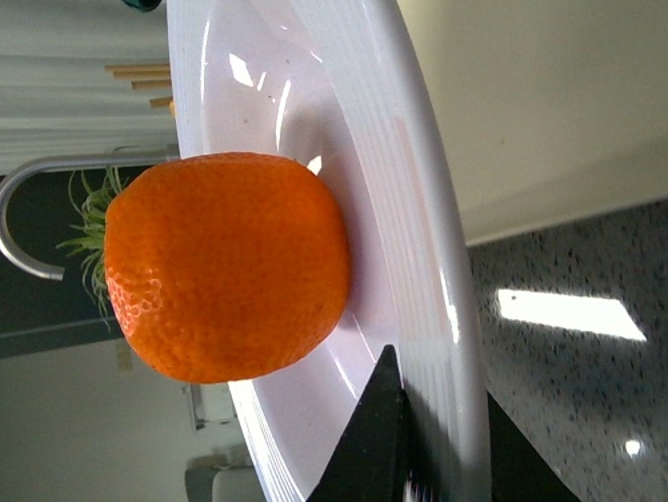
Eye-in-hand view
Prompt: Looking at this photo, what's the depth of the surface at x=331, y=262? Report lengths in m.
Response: Close to 0.150 meters.

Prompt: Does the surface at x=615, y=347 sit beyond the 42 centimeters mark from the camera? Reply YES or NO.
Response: NO.

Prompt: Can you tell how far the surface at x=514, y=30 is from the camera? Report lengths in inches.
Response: Roughly 8.2 inches from the viewpoint.

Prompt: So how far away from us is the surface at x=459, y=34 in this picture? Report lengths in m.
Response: That's 0.244 meters.

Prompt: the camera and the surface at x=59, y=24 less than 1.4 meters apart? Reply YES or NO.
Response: YES.

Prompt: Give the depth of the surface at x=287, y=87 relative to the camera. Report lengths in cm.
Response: It's 17.0 centimeters away.

